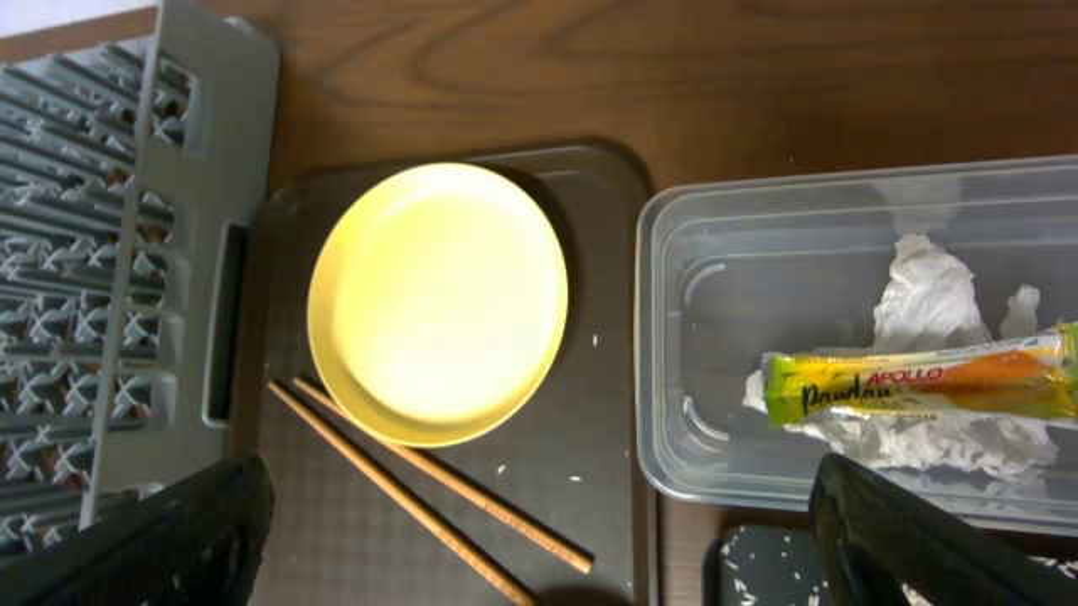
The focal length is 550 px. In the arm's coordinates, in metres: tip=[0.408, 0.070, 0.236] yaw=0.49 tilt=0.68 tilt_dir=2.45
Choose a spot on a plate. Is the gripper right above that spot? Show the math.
Plate: at (440, 297)
Spot straight below the gripper: (642, 441)
Error right in the picture: about -0.139 m
Error up in the picture: about 0.089 m
Picture right, in the arm's axes = (cos(yaw), sin(yaw)) = (cos(0.49), sin(0.49)) = (0.882, 0.471)
Picture up, in the arm's axes = (-sin(yaw), cos(yaw)) = (-0.471, 0.882)
Move = error right * picture right + error up * picture up = -0.139 * (0.882, 0.471) + 0.089 * (-0.471, 0.882) = (-0.165, 0.013) m
Goal = tip + move = (0.408, 0.070) + (-0.165, 0.013) = (0.243, 0.083) m
Length of the move = sqrt((-0.165)^2 + 0.013^2) = 0.166 m
Lined up (within 0.02 m)? 0.166 >= 0.02, so no
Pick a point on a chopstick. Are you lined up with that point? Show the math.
Chopstick: at (383, 480)
Spot straight below the gripper: (642, 441)
Error right in the picture: about -0.177 m
Error up in the picture: about -0.034 m
Picture right, in the arm's axes = (cos(yaw), sin(yaw)) = (cos(0.49), sin(0.49)) = (0.882, 0.471)
Picture up, in the arm's axes = (-sin(yaw), cos(yaw)) = (-0.471, 0.882)
Move = error right * picture right + error up * picture up = -0.177 * (0.882, 0.471) + (-0.034) * (-0.471, 0.882) = (-0.140, -0.113) m
Goal = tip + move = (0.408, 0.070) + (-0.140, -0.113) = (0.268, -0.043) m
Length of the move = sqrt((-0.140)^2 + (-0.113)^2) = 0.180 m
Lined up (within 0.02 m)? 0.180 >= 0.02, so no
